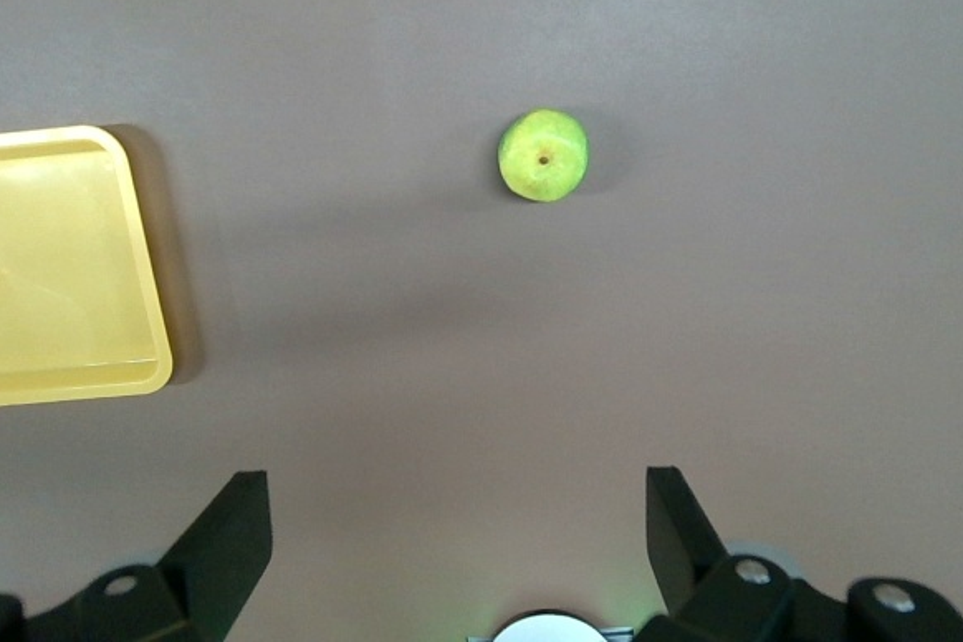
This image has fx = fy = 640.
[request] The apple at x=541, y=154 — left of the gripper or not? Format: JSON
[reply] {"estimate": false}
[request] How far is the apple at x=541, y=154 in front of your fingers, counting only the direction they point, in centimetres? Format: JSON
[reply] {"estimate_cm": 37.2}
